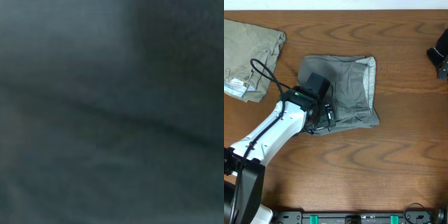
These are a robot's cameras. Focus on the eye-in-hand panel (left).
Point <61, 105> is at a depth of 0.120 m.
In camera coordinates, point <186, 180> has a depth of 0.114 m.
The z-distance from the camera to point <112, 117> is 0.118 m.
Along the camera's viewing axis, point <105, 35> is 0.115 m out.
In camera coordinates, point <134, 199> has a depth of 0.118 m.
